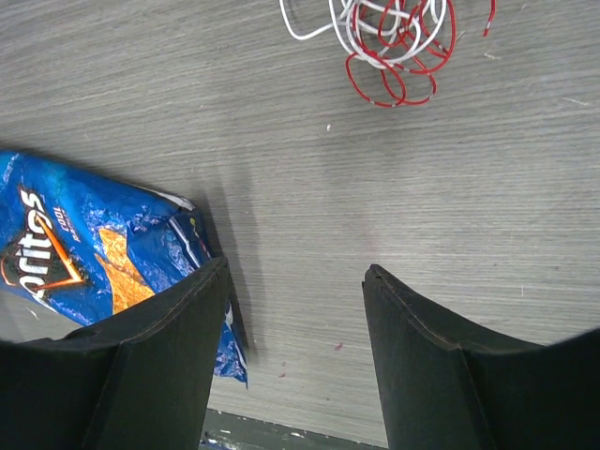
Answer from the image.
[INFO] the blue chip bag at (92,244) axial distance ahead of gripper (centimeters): 10.5
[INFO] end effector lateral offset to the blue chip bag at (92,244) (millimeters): left: 177
